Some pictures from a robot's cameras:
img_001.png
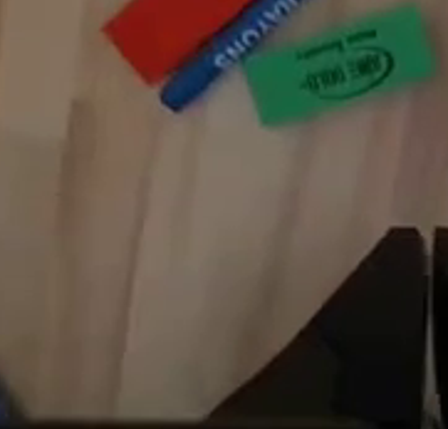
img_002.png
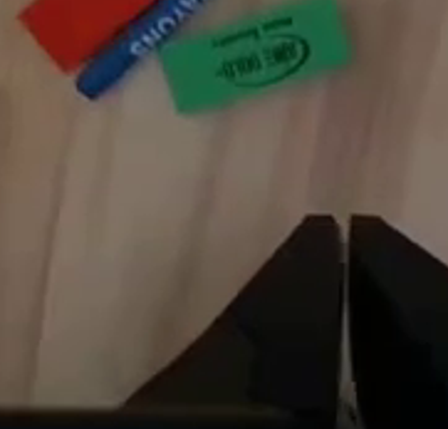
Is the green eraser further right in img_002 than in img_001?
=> No.
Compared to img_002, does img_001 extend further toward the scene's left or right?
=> Left.
